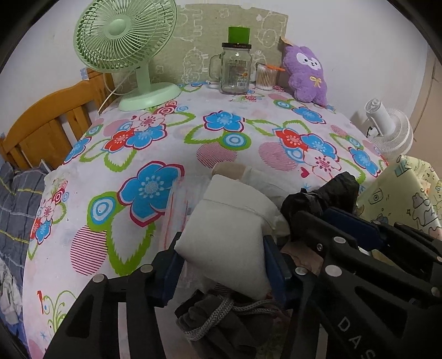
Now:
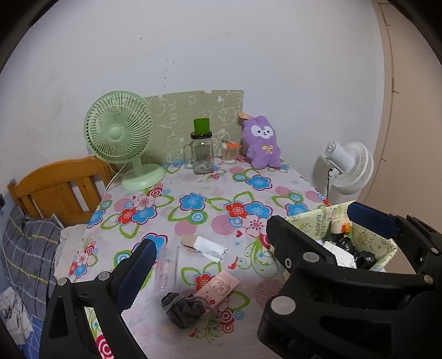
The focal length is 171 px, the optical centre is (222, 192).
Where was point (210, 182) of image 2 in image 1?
[245, 102]
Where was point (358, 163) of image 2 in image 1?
[399, 130]
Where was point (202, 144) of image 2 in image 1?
[237, 55]
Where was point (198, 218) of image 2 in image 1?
[236, 142]
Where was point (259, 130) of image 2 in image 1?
[306, 59]
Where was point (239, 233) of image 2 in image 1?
[305, 172]
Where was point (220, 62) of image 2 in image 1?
out of view
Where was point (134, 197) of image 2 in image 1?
[134, 117]
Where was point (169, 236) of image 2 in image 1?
[187, 166]
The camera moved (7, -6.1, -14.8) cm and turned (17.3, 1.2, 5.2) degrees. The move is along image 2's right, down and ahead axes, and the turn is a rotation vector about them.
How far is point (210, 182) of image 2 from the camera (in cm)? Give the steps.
Match in image 1: (245, 102)
Lens distortion: too large to triangulate
Depth ≈ 53.7 cm
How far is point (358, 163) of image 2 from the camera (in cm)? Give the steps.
Match in image 1: (399, 130)
Lens distortion: too large to triangulate
Depth ≈ 60.8 cm
